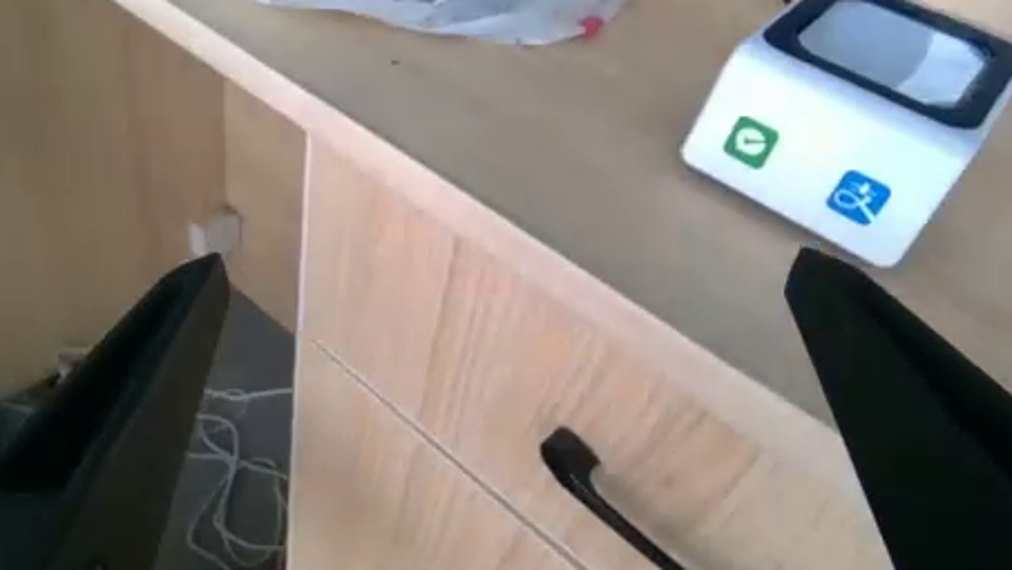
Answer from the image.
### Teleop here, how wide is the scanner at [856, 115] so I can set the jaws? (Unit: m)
0.093 m

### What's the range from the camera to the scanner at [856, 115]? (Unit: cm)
27.2 cm

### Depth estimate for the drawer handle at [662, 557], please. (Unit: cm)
30.1 cm

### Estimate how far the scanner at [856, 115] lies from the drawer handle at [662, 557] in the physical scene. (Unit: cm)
18.8 cm

